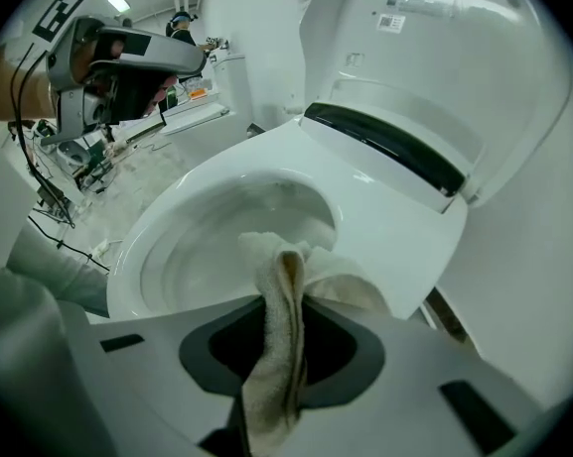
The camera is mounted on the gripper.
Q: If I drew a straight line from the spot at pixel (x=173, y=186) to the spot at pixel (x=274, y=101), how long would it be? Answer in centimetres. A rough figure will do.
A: 107 centimetres
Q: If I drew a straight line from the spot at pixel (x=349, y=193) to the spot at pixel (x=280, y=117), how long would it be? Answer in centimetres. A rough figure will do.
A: 105 centimetres
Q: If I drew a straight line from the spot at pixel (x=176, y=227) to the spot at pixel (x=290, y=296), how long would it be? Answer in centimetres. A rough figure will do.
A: 24 centimetres
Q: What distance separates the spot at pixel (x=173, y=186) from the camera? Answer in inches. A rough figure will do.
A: 9 inches
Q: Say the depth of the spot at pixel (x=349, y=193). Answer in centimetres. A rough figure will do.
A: 20 centimetres
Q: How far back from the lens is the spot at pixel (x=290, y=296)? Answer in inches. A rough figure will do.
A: 4 inches
